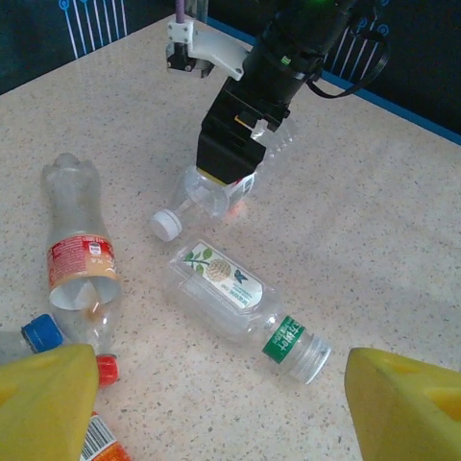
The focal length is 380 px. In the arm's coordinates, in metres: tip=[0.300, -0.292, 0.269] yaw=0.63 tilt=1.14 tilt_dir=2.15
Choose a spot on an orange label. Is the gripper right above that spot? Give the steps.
Orange label: at (77, 256)
Spot straight below the gripper: below the picture
Error right in the picture ≈ -0.107 m
Error up in the picture ≈ 0.151 m
Picture right, in the arm's axes = (cos(yaw), sin(yaw)) = (cos(0.63), sin(0.63)) = (0.808, 0.589)
Picture up, in the arm's axes = (-sin(yaw), cos(yaw)) = (-0.589, 0.808)
Move = error right * picture right + error up * picture up = -0.107 * (0.808, 0.589) + 0.151 * (-0.589, 0.808) = (-0.175, 0.059) m
Target = tip + move = (0.300, -0.292) + (-0.175, 0.059) = (0.125, -0.233) m
Length of the move = sqrt((-0.175)^2 + 0.059^2) = 0.185 m
Lined up (within 0.02 m)? 0.185 >= 0.02, so no
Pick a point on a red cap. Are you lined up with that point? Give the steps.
Red cap: at (107, 360)
Spot straight below the gripper: below the picture
Error right in the picture ≈ -0.070 m
Error up in the picture ≈ 0.069 m
Picture right, in the arm's axes = (cos(yaw), sin(yaw)) = (cos(0.63), sin(0.63)) = (0.808, 0.589)
Picture up, in the arm's axes = (-sin(yaw), cos(yaw)) = (-0.589, 0.808)
Move = error right * picture right + error up * picture up = -0.070 * (0.808, 0.589) + 0.069 * (-0.589, 0.808) = (-0.097, 0.015) m
Target = tip + move = (0.300, -0.292) + (-0.097, 0.015) = (0.203, -0.277) m
Length of the move = sqrt((-0.097)^2 + 0.015^2) = 0.098 m
Lined up (within 0.02 m)? 0.098 >= 0.02, so no
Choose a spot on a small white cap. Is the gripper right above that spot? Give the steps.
Small white cap: at (164, 223)
Spot straight below the gripper: below the picture
Error right in the picture ≈ -0.037 m
Error up in the picture ≈ 0.209 m
Picture right, in the arm's axes = (cos(yaw), sin(yaw)) = (cos(0.63), sin(0.63)) = (0.808, 0.589)
Picture up, in the arm's axes = (-sin(yaw), cos(yaw)) = (-0.589, 0.808)
Move = error right * picture right + error up * picture up = -0.037 * (0.808, 0.589) + 0.209 * (-0.589, 0.808) = (-0.153, 0.147) m
Target = tip + move = (0.300, -0.292) + (-0.153, 0.147) = (0.147, -0.145) m
Length of the move = sqrt((-0.153)^2 + 0.147^2) = 0.212 m
Lined up (within 0.02 m)? 0.212 >= 0.02, so no
